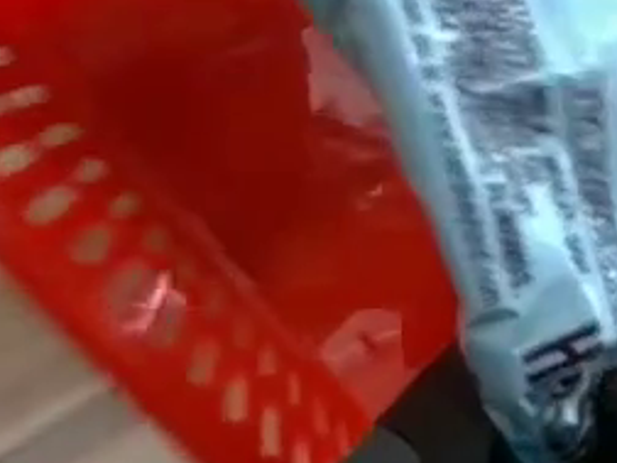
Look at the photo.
Estimate the camera's range to the blue-and-white candy packet seen at (522, 197). Report lengths in cm. Answer in a sentence.
Answer:
The camera is separated from the blue-and-white candy packet seen at (522, 197) by 6.5 centimeters.
Would the surface at (574, 459) be farther from the viewpoint than the surface at (84, 390)?
Answer:
no
Please report the distance between the lens and the surface at (138, 64). Report lengths in cm. Answer in a sentence.
Answer:
In this image, the depth of the surface at (138, 64) is roughly 14.2 centimeters.
Can you tell how far the surface at (248, 398) is from the camera? Report lengths in cm. Answer in a sentence.
Answer:
Measured from the camera, the surface at (248, 398) is 11.5 centimeters away.
The surface at (574, 459) is how far from the blue-and-white candy packet seen at (522, 197)? Report lengths in cm. Answer in a sentence.
Answer:
The estimated distance from the surface at (574, 459) to the blue-and-white candy packet seen at (522, 197) is 3.0 centimeters.
